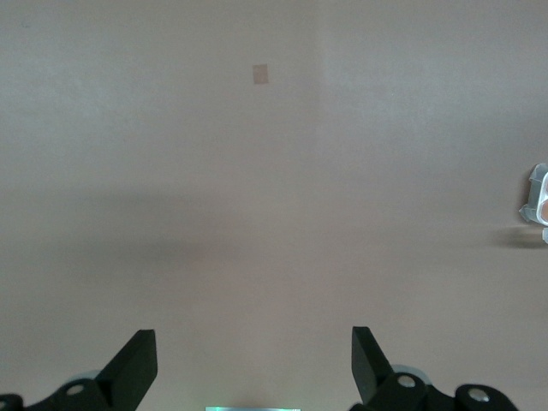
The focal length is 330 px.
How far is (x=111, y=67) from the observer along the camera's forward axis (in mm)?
530

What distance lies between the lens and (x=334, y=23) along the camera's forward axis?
0.522m

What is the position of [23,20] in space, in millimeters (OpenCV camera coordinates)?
(-394, -293, 515)

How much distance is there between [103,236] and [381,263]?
1.651 feet

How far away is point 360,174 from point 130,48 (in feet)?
1.402

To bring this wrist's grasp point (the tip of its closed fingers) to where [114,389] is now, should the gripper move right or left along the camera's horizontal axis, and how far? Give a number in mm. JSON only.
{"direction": "left", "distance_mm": 46}

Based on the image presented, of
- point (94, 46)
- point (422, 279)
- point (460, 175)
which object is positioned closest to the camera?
point (94, 46)

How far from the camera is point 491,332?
0.638 meters

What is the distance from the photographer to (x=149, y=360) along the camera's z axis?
14.5 cm

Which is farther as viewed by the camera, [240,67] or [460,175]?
[460,175]

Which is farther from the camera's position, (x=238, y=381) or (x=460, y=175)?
(x=238, y=381)

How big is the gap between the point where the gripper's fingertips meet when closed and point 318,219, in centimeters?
43.4

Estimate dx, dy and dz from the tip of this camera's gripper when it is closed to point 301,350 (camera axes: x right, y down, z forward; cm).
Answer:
(5.9, 21.1, 47.5)

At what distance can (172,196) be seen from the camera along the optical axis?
22.63 inches

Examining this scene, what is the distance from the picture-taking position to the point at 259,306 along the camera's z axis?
0.619m

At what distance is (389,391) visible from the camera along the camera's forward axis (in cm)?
10.1

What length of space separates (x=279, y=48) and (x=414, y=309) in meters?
0.525

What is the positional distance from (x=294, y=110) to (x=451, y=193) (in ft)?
1.024

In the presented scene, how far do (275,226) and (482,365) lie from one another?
50.1 cm

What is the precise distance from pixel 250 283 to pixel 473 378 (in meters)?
0.490

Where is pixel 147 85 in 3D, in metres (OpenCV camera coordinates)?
(-0.210, -0.202, 0.537)

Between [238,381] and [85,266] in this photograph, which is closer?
[85,266]

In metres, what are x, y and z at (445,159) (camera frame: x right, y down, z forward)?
(0.291, -0.085, 0.569)

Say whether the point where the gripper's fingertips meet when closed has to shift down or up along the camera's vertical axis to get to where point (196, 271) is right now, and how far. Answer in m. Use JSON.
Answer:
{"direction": "down", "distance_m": 0.052}

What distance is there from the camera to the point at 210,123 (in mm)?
551

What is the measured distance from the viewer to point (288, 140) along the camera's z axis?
55.9 centimetres

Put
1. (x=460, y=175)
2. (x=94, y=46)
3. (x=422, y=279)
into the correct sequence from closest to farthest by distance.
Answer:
(x=94, y=46) → (x=460, y=175) → (x=422, y=279)
